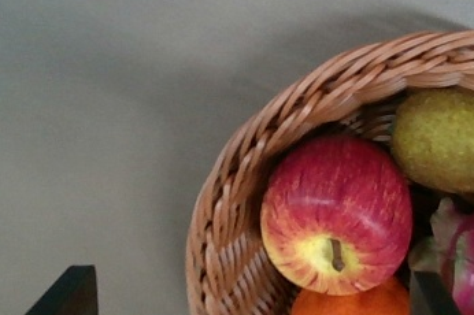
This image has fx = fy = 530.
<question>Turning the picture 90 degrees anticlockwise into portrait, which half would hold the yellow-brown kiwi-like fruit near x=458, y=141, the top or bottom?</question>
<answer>Top</answer>
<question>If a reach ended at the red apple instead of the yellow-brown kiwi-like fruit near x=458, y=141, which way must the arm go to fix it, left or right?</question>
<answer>Right</answer>
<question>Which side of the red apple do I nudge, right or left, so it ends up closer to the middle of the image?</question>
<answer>Right</answer>
